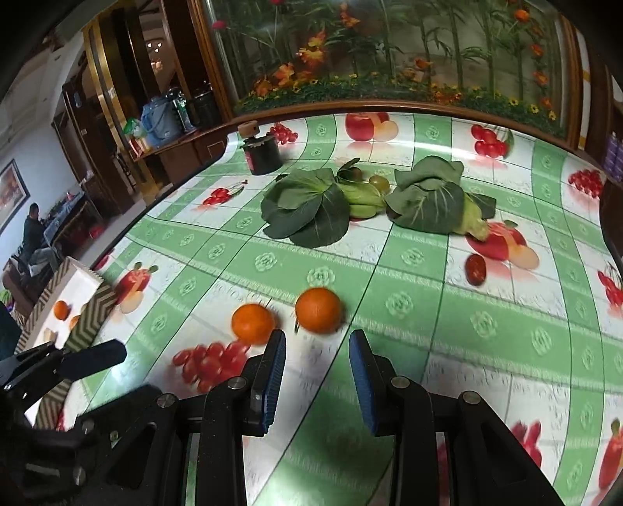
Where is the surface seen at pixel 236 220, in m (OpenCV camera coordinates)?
(-0.097, -0.072, 0.288)

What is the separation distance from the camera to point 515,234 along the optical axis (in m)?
0.191

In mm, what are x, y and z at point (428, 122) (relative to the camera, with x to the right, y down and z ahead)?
(173, -232, 277)

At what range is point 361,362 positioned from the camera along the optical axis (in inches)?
3.55

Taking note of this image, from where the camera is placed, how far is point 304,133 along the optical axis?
1.291ft

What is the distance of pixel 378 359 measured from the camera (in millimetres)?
92

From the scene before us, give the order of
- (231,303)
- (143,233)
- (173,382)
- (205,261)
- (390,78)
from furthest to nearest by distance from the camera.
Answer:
(390,78) > (143,233) > (205,261) > (231,303) > (173,382)

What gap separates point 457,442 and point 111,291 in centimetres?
35.2

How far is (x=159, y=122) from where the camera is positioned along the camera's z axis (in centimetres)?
104.6

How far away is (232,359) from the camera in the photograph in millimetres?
164

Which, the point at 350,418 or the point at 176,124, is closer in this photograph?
the point at 350,418

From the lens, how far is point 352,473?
0.101 m

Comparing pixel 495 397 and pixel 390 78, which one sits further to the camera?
pixel 390 78

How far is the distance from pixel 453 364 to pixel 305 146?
0.416m

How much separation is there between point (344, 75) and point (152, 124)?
1.186 metres

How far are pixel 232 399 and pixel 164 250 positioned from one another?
288 millimetres

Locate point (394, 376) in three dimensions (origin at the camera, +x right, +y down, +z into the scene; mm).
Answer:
(30, 37, 81)

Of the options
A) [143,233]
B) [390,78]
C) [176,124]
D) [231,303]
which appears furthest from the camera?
[176,124]

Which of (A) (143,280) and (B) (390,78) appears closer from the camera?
(A) (143,280)

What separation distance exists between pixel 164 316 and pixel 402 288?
22.0 centimetres

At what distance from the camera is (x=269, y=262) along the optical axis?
0.223 meters

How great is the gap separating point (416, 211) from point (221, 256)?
0.202m

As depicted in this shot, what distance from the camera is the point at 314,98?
913mm
